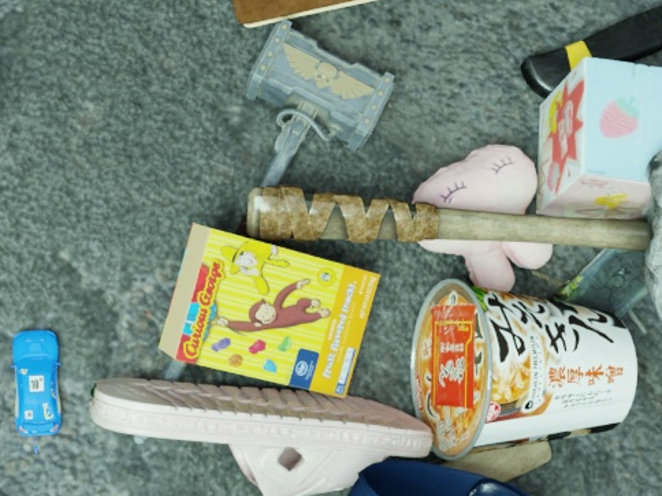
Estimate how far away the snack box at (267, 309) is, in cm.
85.4
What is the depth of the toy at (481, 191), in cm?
92.7
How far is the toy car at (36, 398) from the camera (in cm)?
83.7
